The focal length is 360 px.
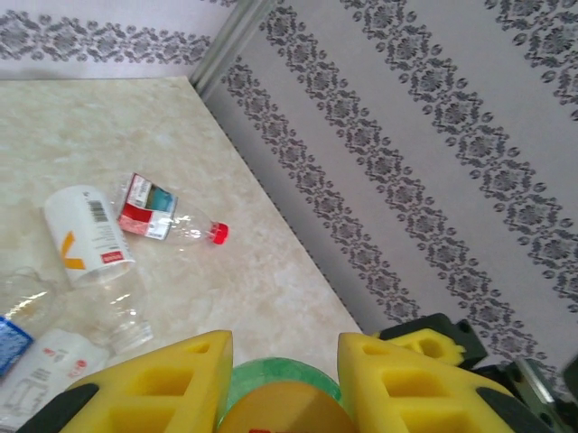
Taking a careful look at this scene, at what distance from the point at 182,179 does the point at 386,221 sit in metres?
0.353

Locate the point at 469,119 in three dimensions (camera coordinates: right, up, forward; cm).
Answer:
(26.6, 14.3, 50.3)

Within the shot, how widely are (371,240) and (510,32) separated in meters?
0.365

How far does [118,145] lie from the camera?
52.7 centimetres

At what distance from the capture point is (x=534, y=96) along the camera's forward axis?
17.88 inches

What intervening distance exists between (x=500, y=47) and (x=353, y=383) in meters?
0.534

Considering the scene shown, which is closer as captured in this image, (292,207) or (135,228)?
(135,228)

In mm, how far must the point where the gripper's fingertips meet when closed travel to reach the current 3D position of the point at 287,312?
499

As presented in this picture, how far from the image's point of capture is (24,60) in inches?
18.09

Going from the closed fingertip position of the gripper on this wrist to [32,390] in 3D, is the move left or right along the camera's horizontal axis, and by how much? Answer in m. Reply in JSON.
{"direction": "left", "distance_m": 0.211}

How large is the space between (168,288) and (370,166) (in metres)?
0.378

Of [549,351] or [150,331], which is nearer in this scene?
[150,331]

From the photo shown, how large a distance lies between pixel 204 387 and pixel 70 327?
386mm

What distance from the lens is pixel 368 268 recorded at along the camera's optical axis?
671mm

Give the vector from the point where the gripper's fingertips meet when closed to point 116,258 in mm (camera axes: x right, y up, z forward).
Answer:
(-177, -7, 281)

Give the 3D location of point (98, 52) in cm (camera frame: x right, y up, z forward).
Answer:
(-27.3, 24.8, 52.2)

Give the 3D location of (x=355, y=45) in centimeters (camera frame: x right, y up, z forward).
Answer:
(11.4, 27.3, 55.4)

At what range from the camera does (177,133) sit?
2.029 ft

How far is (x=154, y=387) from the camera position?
0.073 meters

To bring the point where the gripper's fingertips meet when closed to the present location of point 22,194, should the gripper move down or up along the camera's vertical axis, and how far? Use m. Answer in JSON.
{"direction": "up", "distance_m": 0.063}

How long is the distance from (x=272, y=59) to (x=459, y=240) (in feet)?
1.472

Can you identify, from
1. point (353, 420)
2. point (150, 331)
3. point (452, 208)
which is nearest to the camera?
point (353, 420)

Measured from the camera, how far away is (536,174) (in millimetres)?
480

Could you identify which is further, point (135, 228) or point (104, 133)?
point (104, 133)

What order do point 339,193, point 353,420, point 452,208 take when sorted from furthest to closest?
point 339,193 > point 452,208 > point 353,420

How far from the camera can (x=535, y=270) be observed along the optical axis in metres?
0.519

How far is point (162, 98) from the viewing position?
25.03 inches
